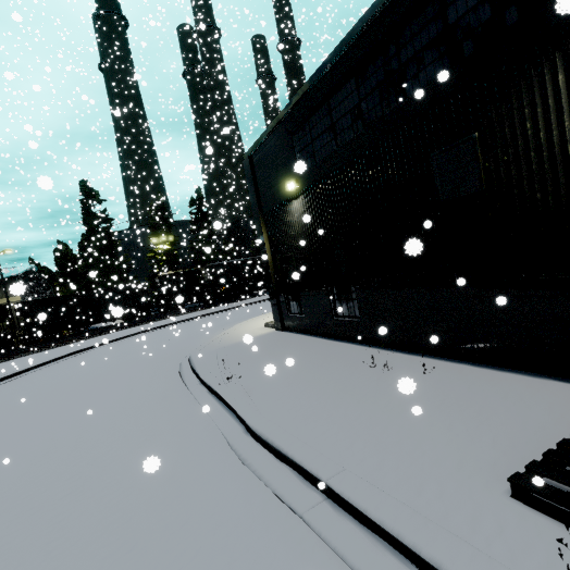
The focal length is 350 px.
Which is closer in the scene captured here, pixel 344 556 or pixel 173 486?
pixel 344 556

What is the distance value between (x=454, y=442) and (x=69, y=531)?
5257mm

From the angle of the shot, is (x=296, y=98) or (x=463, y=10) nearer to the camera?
(x=463, y=10)

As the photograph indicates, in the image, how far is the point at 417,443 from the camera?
4.60 m

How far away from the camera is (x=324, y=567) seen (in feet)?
10.8

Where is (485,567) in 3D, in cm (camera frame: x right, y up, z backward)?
(157, -221, -265)

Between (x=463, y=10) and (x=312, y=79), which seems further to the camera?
(x=312, y=79)

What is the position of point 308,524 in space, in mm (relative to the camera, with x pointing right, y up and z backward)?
(265, -2693, -3840)

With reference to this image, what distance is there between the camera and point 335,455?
4.71 m

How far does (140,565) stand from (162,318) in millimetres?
36037

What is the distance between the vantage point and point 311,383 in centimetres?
783

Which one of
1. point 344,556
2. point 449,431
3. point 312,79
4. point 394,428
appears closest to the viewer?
point 344,556

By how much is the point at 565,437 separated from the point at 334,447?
2831 millimetres

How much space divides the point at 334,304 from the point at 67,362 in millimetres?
16955

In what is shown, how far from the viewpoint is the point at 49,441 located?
8.15 metres

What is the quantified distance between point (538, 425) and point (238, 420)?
5064 millimetres

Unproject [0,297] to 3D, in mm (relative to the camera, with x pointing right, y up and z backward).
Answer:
(-31269, -1417, -38813)

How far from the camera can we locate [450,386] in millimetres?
6200

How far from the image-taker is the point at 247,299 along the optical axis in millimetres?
41393

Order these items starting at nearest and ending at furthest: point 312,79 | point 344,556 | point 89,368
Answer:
point 344,556 → point 312,79 → point 89,368

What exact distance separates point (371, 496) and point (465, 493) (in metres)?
0.95

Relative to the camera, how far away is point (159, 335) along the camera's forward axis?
82.0 feet

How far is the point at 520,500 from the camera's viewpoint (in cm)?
328
